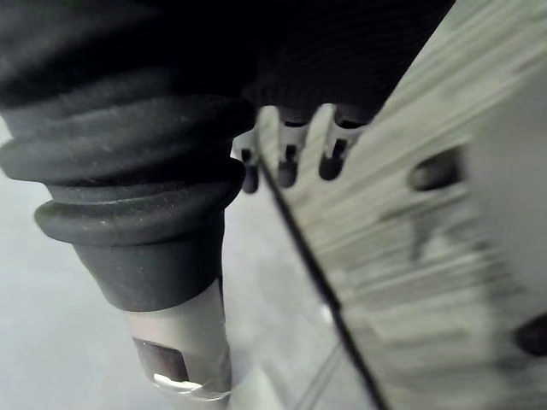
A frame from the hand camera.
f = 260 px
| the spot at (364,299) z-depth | 55.4 cm |
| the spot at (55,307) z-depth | 31.7 cm |
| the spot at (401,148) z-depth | 53.6 cm |
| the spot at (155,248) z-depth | 6.2 cm |
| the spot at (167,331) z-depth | 7.7 cm |
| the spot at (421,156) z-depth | 52.1 cm |
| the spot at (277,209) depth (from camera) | 62.8 cm |
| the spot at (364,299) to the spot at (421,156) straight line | 31.6 cm |
